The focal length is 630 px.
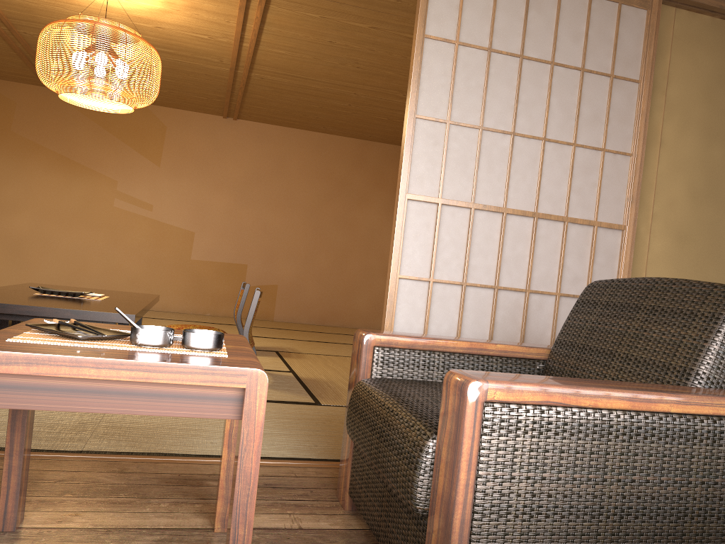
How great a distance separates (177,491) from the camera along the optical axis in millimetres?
1852

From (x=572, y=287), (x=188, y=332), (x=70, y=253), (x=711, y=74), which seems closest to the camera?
(x=188, y=332)

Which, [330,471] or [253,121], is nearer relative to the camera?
[330,471]

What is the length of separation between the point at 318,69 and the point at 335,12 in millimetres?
1278

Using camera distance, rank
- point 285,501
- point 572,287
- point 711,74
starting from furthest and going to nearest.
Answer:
1. point 572,287
2. point 711,74
3. point 285,501

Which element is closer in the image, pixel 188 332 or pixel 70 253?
pixel 188 332

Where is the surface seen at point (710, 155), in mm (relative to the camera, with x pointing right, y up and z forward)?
(1480, 549, 2670)

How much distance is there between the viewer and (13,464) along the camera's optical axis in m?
1.48

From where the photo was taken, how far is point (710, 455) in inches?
48.9

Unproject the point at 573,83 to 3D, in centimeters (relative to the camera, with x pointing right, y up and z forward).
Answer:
(128, 122, 381)

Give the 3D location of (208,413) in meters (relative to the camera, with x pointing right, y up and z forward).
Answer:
(-0.28, -0.24, 1.15)

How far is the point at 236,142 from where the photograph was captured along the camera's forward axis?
7913 millimetres

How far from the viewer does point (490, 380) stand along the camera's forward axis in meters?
1.13

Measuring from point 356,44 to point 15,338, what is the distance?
14.1ft

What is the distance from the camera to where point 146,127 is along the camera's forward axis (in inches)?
301

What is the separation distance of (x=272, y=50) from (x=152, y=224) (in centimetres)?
327

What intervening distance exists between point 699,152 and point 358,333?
177 cm

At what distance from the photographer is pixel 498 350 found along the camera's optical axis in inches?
76.4

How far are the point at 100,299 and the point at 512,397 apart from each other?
3.58 meters

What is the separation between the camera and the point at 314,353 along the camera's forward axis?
535cm

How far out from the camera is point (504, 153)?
3.25m

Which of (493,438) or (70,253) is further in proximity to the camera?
(70,253)

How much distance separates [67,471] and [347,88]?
493 centimetres
